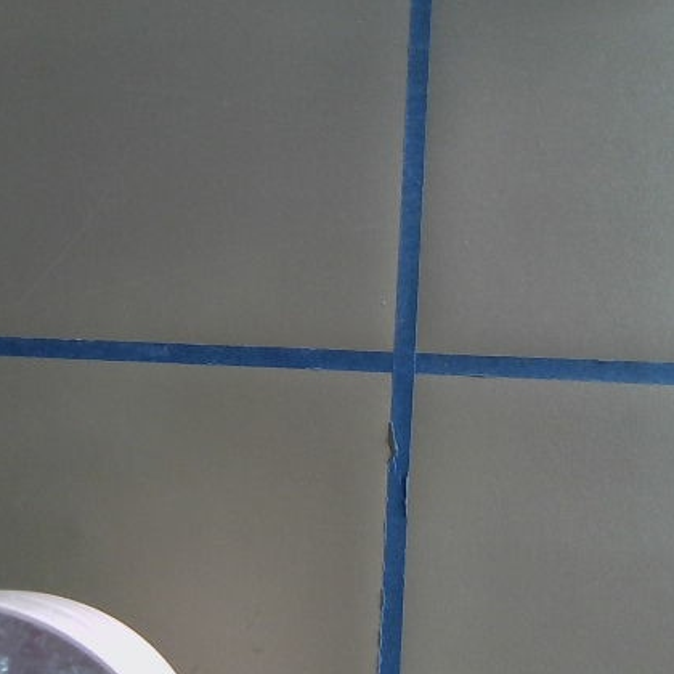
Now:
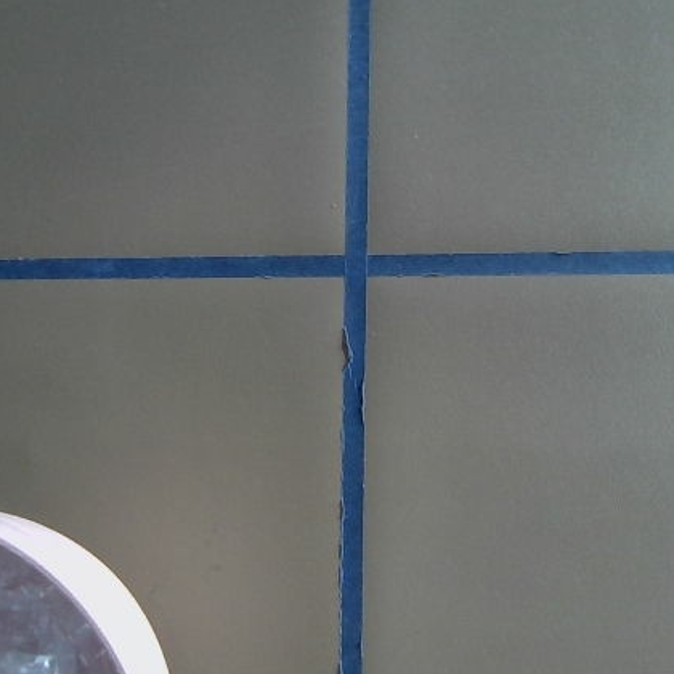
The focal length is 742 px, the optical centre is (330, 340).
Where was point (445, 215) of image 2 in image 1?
[492, 319]
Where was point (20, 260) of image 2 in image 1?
[78, 341]
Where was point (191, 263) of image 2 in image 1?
[245, 352]
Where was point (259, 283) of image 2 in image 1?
[309, 374]
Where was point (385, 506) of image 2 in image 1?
[425, 597]
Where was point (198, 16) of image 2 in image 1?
[260, 116]
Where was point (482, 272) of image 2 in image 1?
[526, 375]
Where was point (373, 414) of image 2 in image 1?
[415, 507]
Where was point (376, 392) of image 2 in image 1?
[419, 486]
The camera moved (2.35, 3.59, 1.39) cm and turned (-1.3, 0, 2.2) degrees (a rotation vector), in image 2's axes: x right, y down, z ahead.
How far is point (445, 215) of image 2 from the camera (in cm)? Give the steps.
In image 1: (492, 319)
Lens distortion: small
Without the rotation = (492, 319) rotated by (1.3, 0, -2.2) degrees = (491, 296)
Shift in y = 296 - 215 = 81 px
Pixels from centre = 296 - 340 = -44 px
Depth = (focal length · move down - pixels from centre · move ahead) / shift = (742 · 3.59 - (-44) · 1.39) / 81 = (2663.78 - (-61.16)) / 81 = 2724.94 / 81 = 33.6 cm
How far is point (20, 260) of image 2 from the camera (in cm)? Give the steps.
In image 1: (78, 341)
Lens distortion: small
Without the rotation = (78, 341) rotated by (1.3, 0, -2.2) degrees = (78, 334)
Shift in y = 334 - 260 = 74 px
Pixels from centre = 334 - 340 = -6 px
Depth = (focal length · move down - pixels from centre · move ahead) / shift = (742 · 3.59 - (-6) · 1.39) / 74 = (2663.78 - (-8.34)) / 74 = 2672.12 / 74 = 36.1 cm
